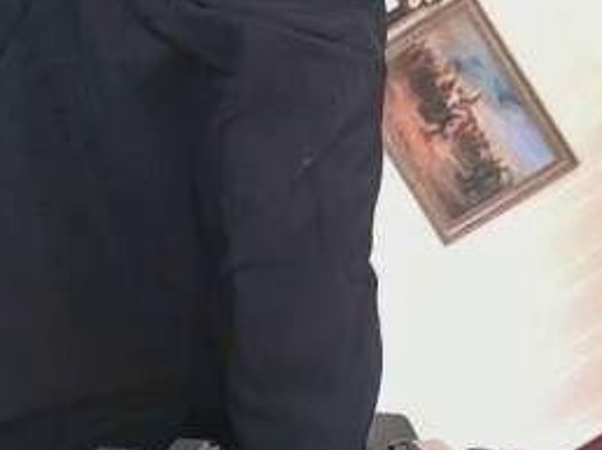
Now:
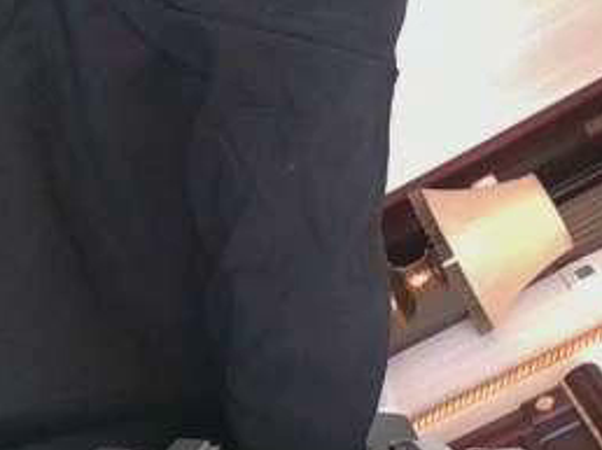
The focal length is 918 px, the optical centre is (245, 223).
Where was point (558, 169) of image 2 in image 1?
out of view
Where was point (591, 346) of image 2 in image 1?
out of view
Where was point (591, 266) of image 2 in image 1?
out of view
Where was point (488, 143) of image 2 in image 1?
out of view
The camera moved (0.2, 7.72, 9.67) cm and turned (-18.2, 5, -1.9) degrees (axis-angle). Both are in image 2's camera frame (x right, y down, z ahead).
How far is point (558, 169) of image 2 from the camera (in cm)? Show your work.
In image 1: out of view, so can't triangulate
Depth by eye ≈ 363.2 cm
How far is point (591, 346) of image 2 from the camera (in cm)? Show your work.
In image 1: out of view, so can't triangulate
Depth by eye ≈ 226.6 cm
